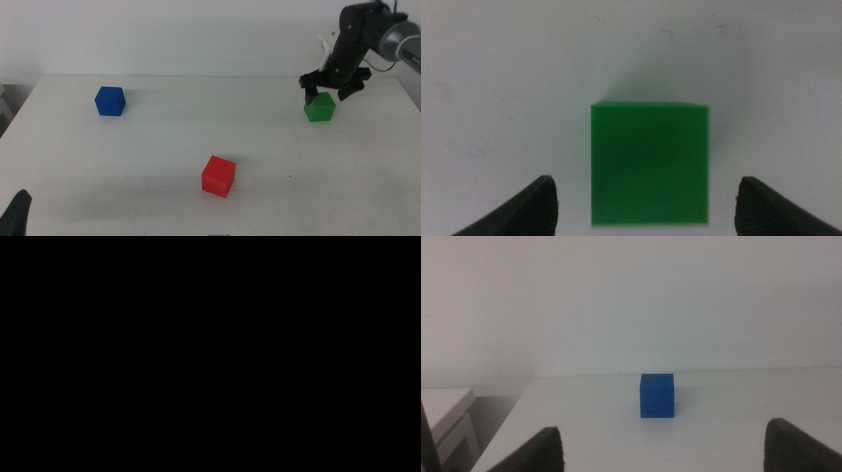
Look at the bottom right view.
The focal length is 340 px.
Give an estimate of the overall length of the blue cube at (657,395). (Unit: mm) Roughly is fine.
70 millimetres.

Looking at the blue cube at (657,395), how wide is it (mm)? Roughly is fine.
My estimate is 50 millimetres.

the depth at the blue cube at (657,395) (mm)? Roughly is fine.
Maybe 486 millimetres.

